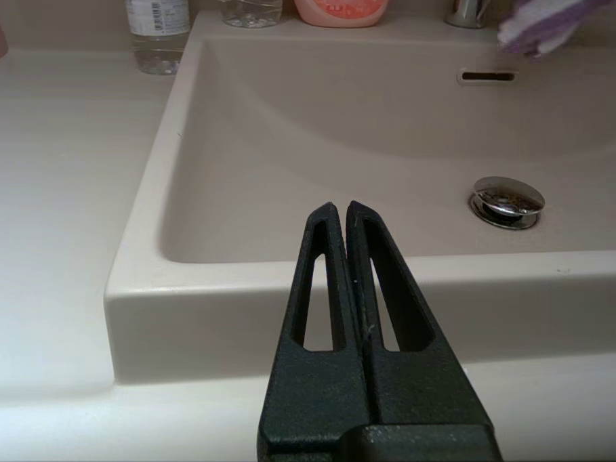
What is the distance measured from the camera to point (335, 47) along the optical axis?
43.1 cm

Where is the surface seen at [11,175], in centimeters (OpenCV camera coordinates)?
(-21.0, -3.9, 30.8)

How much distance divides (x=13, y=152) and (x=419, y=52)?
0.371 meters

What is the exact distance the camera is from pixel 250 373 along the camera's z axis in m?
0.186

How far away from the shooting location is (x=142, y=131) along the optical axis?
1.193 feet

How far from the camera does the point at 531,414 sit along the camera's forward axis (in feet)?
0.604

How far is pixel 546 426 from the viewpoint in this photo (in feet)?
0.592

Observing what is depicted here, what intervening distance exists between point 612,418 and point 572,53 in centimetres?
40.8

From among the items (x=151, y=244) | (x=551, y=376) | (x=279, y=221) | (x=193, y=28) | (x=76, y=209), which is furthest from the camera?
(x=193, y=28)

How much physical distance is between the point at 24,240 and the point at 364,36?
1.149ft

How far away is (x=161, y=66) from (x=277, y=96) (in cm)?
13.1

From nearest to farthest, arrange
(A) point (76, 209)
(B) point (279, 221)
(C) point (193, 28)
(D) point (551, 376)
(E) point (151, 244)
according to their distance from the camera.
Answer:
(E) point (151, 244), (D) point (551, 376), (A) point (76, 209), (B) point (279, 221), (C) point (193, 28)

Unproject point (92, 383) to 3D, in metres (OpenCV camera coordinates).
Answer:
(-0.095, 0.067, 0.190)

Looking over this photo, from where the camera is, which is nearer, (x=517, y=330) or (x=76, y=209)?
(x=517, y=330)

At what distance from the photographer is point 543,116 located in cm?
48.1

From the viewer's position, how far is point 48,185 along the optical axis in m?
0.301

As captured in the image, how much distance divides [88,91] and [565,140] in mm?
498

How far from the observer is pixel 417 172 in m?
0.461

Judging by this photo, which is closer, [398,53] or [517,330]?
[517,330]

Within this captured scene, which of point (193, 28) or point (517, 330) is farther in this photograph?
point (193, 28)

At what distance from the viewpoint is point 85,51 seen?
1.630ft

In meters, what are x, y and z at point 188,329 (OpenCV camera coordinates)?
(-0.046, 0.038, 0.168)

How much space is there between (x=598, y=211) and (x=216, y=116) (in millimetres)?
358
